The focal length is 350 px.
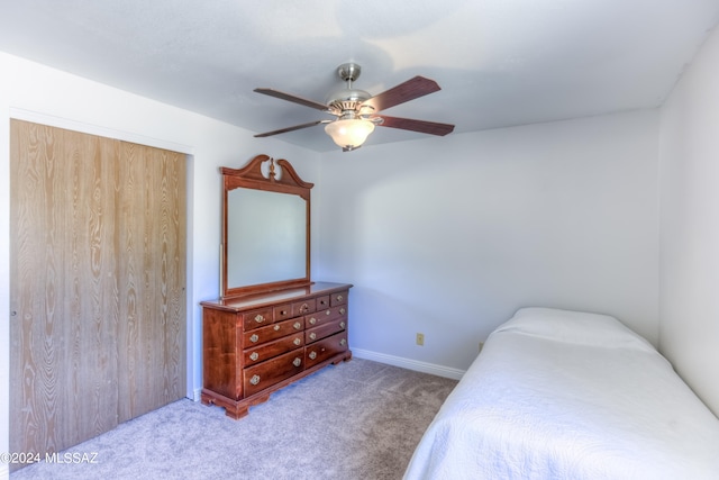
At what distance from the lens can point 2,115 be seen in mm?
1880

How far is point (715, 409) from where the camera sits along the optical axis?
1474mm

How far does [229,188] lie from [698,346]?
10.5ft

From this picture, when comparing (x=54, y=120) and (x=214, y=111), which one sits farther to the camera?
(x=214, y=111)

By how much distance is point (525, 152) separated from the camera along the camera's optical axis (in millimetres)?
2953

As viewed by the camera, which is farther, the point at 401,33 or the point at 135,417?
the point at 135,417

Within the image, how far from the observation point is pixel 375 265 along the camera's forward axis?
12.1ft

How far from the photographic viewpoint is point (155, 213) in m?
2.62

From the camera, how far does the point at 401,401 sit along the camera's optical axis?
2.76 meters

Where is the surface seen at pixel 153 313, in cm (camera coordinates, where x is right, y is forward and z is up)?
(-155, 262, -55)

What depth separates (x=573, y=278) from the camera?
2.77 m

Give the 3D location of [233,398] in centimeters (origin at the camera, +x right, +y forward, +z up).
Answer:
(-92, 254, -116)

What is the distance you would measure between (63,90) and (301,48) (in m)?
1.53

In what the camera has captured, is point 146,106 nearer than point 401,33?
No

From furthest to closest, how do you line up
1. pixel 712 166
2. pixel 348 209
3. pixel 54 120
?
1. pixel 348 209
2. pixel 54 120
3. pixel 712 166

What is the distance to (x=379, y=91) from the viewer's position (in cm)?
225

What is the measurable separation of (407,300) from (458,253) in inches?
28.1

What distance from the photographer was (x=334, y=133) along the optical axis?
180 centimetres

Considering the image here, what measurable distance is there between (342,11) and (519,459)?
1.82 m

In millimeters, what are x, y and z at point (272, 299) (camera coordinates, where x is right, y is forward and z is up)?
(-724, 2896, -495)

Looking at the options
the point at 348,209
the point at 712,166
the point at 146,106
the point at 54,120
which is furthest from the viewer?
the point at 348,209

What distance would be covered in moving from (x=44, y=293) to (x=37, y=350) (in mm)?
326

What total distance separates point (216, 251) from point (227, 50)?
5.54 ft
